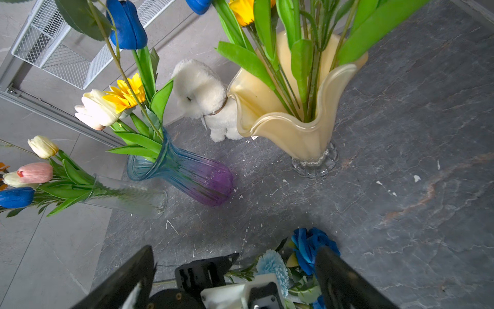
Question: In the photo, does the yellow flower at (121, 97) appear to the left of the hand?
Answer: yep

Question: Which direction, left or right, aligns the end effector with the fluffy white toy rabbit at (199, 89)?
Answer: left

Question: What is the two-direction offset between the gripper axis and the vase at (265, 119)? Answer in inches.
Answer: 1.0in to the right, 1.5in up

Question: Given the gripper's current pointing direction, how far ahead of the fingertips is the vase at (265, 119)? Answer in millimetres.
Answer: 114mm

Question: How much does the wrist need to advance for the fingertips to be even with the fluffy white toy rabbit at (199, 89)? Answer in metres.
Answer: 0.296m

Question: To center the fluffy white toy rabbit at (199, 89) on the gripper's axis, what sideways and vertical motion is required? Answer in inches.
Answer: 3.1in to the left, 1.7in up

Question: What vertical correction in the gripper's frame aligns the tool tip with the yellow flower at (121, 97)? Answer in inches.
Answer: 1.8in up

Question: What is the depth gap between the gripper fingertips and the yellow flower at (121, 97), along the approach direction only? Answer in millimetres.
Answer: 188mm

